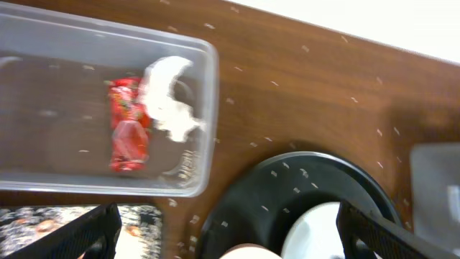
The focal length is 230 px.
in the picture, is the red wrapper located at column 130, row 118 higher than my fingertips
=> Yes.
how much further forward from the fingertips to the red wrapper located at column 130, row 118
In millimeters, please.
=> Estimated 238 millimeters.
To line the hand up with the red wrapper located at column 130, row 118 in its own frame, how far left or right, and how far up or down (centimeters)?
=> The gripper should go 14.4 centimeters to the left and 6.1 centimeters down.
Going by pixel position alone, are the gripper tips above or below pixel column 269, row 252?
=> The gripper tips appear above pixel column 269, row 252 in the image.
